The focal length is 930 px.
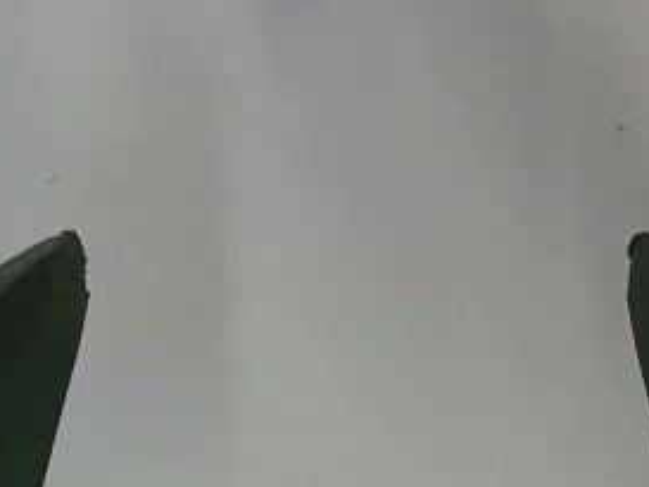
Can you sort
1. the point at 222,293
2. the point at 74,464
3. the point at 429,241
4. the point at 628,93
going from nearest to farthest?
the point at 74,464 < the point at 222,293 < the point at 429,241 < the point at 628,93

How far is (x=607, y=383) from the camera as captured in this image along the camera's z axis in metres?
0.41

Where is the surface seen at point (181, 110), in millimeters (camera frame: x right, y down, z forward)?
(-55, -52, 359)

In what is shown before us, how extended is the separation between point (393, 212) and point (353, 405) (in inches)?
3.09

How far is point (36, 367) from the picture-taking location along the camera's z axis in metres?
0.13

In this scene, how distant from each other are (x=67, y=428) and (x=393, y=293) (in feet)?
0.43

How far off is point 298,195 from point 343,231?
0.02 m

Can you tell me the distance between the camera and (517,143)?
410 mm

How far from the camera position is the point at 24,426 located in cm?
12.8

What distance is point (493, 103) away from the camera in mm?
409

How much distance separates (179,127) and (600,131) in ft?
0.65

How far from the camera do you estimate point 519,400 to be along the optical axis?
0.39 m

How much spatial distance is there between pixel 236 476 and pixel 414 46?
0.19m

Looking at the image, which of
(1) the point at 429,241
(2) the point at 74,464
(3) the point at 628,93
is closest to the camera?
(2) the point at 74,464

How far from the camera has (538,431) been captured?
15.49 inches

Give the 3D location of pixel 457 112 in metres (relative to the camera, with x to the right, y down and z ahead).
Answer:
(0.058, -0.057, 0.401)

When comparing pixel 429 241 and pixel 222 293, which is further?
pixel 429 241

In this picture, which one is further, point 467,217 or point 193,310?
point 467,217

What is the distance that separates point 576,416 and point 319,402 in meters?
0.12

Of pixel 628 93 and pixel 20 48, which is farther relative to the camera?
pixel 628 93

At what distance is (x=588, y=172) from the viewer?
1.383ft

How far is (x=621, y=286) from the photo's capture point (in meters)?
0.42

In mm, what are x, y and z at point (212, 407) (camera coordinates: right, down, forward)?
(-40, 59, 348)
